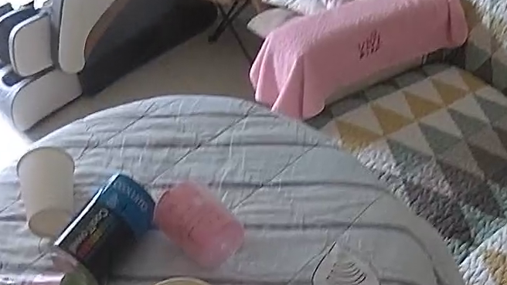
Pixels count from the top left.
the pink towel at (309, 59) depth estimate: 1.052 m
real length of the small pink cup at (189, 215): 0.087 m
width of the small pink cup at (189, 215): 0.058 m
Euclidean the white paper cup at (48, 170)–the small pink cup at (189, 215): 0.191 m
